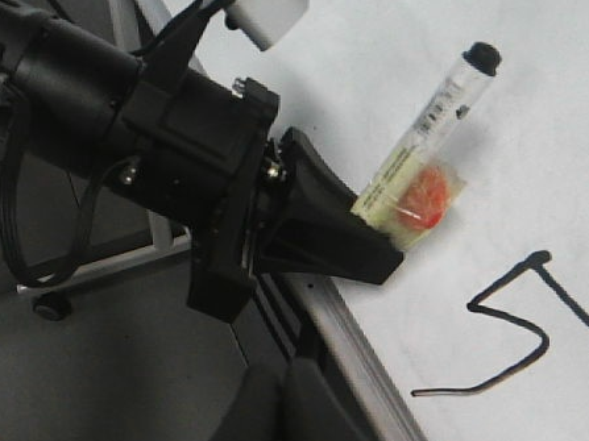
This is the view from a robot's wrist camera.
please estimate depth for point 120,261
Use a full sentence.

Relative to the camera, point 120,261 sits at a depth of 135.0 cm.

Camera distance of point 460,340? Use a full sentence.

Seen from the camera, point 460,340 lies at a depth of 28.7 cm.

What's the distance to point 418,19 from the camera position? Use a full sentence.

The scene depth at point 418,19 is 34.6 cm.

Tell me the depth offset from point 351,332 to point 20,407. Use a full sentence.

In this image, point 20,407 is behind point 351,332 by roughly 95.1 cm.

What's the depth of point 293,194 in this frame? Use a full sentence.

Point 293,194 lies at roughly 27.0 cm from the camera.

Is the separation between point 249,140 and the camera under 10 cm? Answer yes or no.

no

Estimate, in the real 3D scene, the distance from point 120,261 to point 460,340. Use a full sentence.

As the crow flies, point 120,261 to point 460,340 is 115.0 cm.

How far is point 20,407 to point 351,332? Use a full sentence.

Going straight from point 20,407 to point 351,332 covers 115.3 cm.

